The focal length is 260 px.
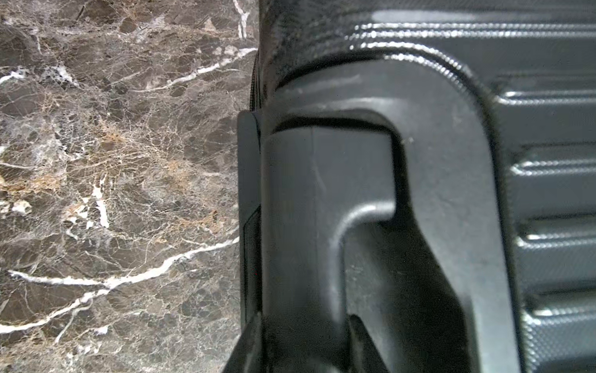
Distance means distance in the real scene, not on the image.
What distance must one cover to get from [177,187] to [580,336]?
292mm

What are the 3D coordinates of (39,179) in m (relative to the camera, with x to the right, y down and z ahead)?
(-0.255, -0.006, 0.263)

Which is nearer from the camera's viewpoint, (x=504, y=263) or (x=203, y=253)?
(x=504, y=263)

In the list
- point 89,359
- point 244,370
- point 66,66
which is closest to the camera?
point 244,370

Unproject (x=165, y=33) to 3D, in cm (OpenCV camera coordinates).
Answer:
(-14.6, -15.8, 28.8)

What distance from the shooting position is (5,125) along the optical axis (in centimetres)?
26.5

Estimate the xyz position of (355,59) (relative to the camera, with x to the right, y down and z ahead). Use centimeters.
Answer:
(1.7, -3.6, 7.8)

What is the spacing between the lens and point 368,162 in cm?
8.2

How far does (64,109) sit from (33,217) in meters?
0.10

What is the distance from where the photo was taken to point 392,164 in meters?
0.08

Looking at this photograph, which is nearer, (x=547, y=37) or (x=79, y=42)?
(x=547, y=37)

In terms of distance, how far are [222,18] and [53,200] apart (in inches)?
9.80

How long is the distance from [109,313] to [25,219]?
11.8 cm

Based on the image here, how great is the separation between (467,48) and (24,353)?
393 millimetres

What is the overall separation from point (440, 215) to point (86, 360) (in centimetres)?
33.0

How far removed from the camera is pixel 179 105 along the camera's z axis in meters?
0.28

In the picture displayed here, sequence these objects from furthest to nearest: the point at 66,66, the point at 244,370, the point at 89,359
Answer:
the point at 66,66
the point at 89,359
the point at 244,370

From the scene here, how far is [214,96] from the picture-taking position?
28.7cm

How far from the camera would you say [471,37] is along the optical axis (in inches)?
3.17

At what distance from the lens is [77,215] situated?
10.36 inches

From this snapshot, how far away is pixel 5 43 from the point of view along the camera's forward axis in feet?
0.89

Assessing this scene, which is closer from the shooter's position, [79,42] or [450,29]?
[450,29]

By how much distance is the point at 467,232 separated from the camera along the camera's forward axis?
83 mm
